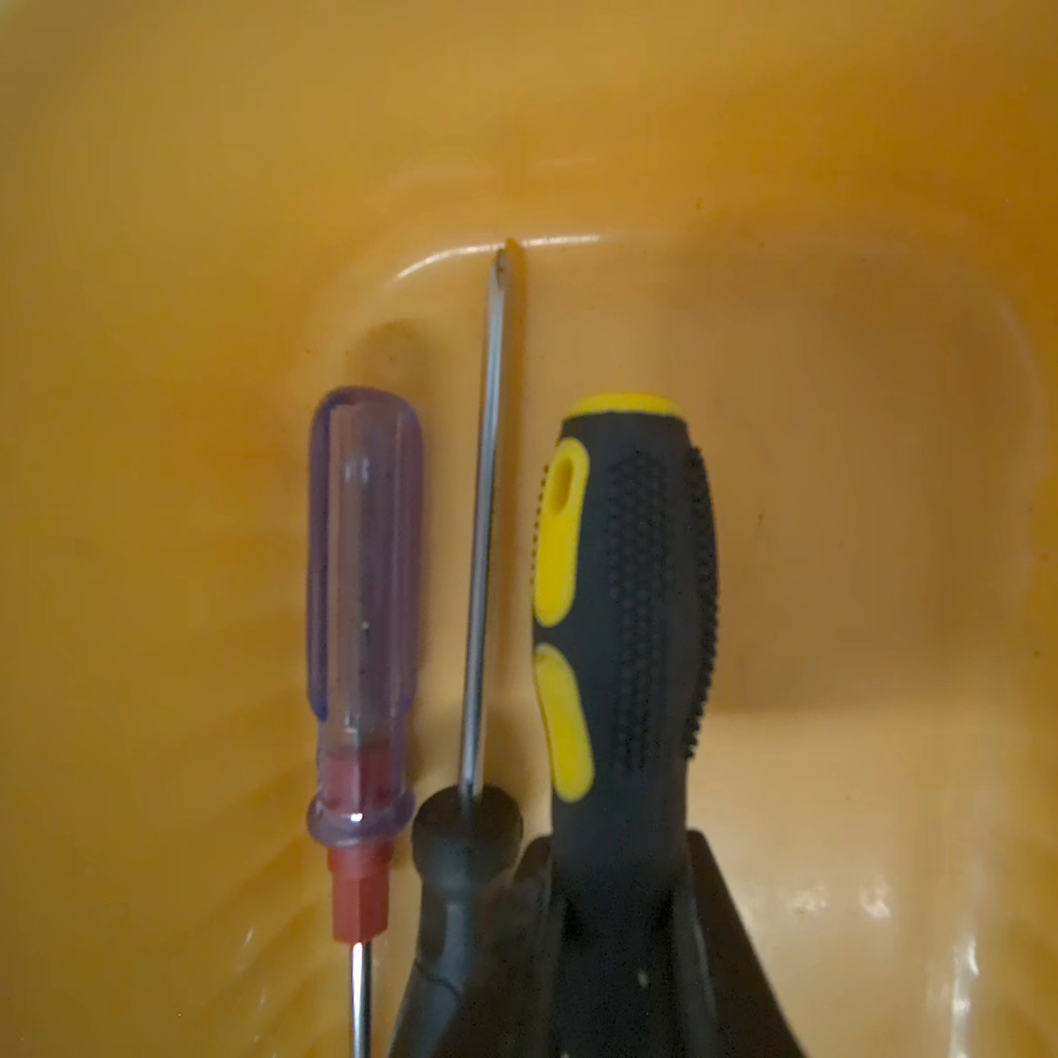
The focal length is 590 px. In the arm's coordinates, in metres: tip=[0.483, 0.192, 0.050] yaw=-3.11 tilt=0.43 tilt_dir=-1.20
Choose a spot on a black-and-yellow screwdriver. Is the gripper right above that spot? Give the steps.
Black-and-yellow screwdriver: pixel (624, 553)
Spot straight below the gripper: (618, 867)
Gap right in the picture ≈ 0.005 m
Gap up in the picture ≈ 0.050 m
Picture right, in the arm's axes = (cos(yaw), sin(yaw)) = (cos(-3.11), sin(-3.11)) = (-1.000, -0.032)
Picture up, in the arm's axes = (-sin(yaw), cos(yaw)) = (0.032, -1.000)
Move = gap right × picture right + gap up × picture up = 0.005 × (-1.000, -0.032) + 0.050 × (0.032, -1.000) = (-0.003, -0.050) m
Target = tip + move = (0.483, 0.192) + (-0.003, -0.050) = (0.480, 0.142) m
Distance to move = √((-0.003)² + (-0.050)²) = 0.050 m
Lined up (within 0.02 m)? 0.050 ≥ 0.02, so no
